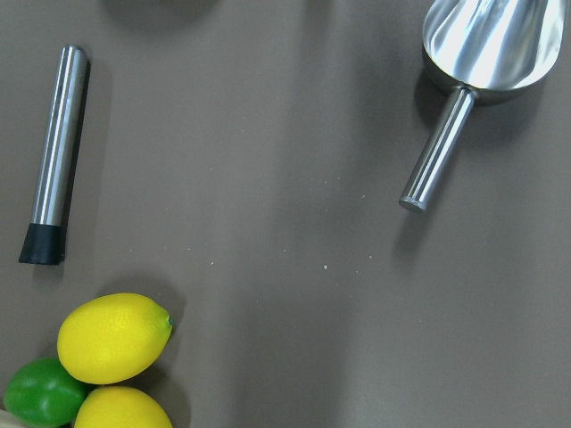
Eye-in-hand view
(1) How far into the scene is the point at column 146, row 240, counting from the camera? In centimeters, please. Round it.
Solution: around 37 cm
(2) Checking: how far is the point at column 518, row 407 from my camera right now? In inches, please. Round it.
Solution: around 12 in
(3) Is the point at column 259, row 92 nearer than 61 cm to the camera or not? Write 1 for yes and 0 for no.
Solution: 1
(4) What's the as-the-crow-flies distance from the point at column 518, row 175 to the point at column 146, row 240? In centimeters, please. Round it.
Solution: around 31 cm
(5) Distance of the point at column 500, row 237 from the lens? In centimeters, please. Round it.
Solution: around 32 cm
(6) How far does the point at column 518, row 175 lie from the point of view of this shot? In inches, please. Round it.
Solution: around 13 in
